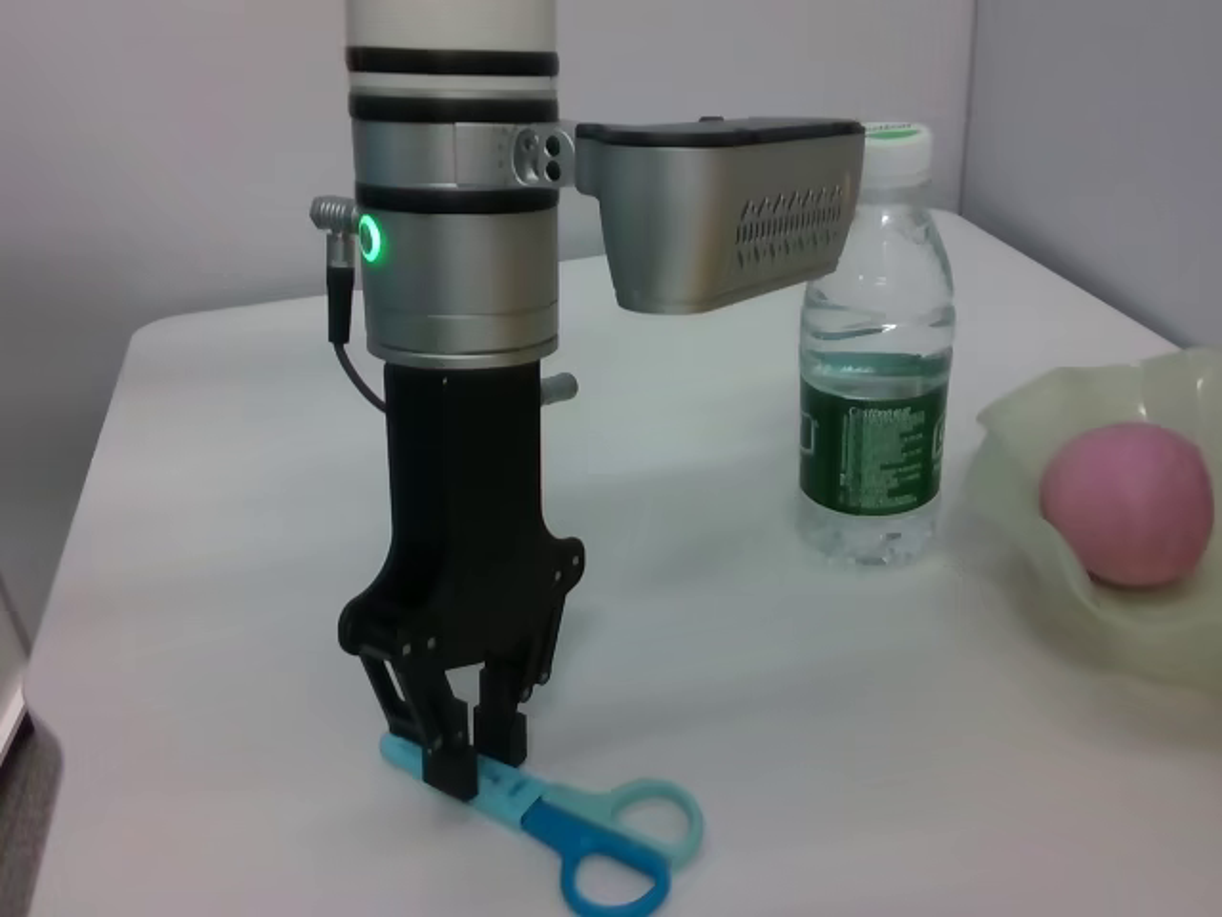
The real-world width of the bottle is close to 5.9 centimeters.
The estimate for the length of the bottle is 18.0 centimeters.
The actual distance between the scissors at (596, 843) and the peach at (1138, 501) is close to 24.3 centimeters.
